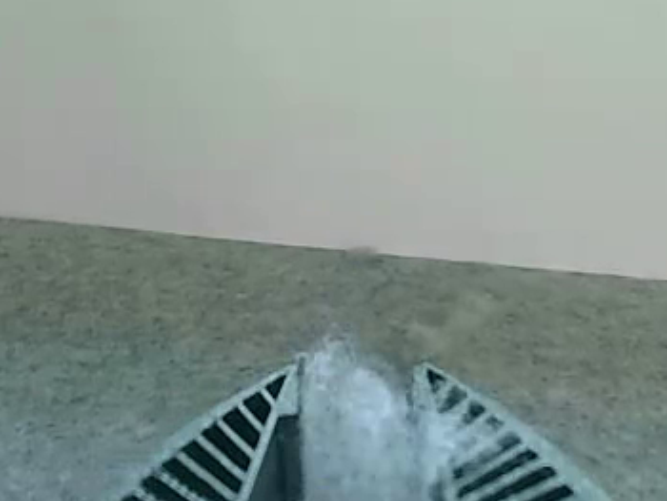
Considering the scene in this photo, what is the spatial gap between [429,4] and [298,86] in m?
0.090

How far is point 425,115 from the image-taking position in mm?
511

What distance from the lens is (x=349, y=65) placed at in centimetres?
50.3

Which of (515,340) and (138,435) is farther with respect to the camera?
(515,340)

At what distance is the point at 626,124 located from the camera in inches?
19.70

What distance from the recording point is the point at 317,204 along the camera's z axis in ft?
1.795

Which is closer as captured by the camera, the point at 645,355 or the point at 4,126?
the point at 645,355

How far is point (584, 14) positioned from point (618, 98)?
0.174 ft

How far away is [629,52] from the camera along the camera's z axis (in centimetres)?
48.1

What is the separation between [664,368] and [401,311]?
147 millimetres

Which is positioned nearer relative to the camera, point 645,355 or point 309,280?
point 645,355

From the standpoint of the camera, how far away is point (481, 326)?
0.497 m

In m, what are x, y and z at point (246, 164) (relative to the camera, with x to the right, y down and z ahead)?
(-0.054, -0.054, 0.540)

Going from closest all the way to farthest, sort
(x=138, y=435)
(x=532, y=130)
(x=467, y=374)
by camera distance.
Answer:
(x=138, y=435) < (x=467, y=374) < (x=532, y=130)

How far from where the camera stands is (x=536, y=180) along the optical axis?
52.1 cm

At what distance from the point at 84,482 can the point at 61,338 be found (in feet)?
0.415

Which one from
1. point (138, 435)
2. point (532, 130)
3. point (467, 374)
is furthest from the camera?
point (532, 130)

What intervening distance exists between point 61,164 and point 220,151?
106mm

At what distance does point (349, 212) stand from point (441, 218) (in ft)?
0.189

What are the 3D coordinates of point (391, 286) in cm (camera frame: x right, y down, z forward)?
(3.7, 2.3, 54.2)

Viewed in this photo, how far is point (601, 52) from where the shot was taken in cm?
48.3

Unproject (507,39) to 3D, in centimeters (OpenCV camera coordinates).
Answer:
(9.8, -11.9, 48.6)

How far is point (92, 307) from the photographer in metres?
0.504
